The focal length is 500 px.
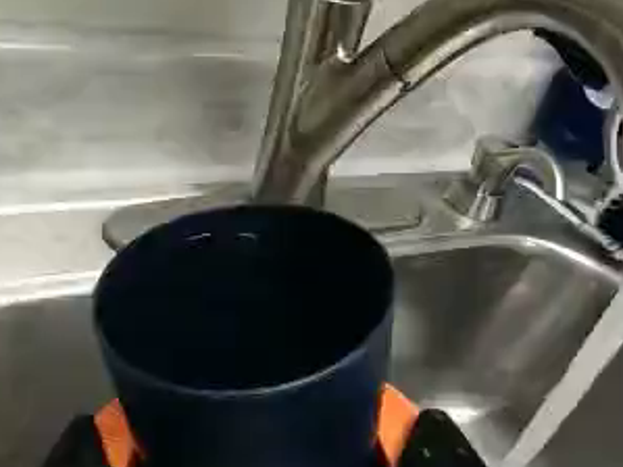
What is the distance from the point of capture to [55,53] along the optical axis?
12.85 inches

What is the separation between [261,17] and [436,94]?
179mm

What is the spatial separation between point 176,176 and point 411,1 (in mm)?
244

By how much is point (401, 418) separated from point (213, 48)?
0.320 meters

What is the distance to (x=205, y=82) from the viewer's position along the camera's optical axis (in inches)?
15.13

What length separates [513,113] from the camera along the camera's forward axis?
0.552 metres

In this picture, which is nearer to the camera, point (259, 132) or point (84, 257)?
point (84, 257)

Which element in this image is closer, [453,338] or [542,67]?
[453,338]

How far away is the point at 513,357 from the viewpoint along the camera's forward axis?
510 mm

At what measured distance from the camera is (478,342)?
50.7 centimetres

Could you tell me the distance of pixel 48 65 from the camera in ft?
1.074

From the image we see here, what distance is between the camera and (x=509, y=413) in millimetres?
526

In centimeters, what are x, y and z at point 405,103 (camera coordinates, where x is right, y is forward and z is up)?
(8.1, 48.0, 11.4)

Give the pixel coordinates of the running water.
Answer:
(594,363)

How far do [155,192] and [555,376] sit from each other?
1.330ft

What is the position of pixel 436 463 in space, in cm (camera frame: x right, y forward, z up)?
(3.1, 12.2, -5.7)

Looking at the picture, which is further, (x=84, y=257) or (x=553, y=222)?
(x=553, y=222)

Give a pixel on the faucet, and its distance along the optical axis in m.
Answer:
(517, 9), 0.210 m

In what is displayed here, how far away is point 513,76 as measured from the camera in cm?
52.6
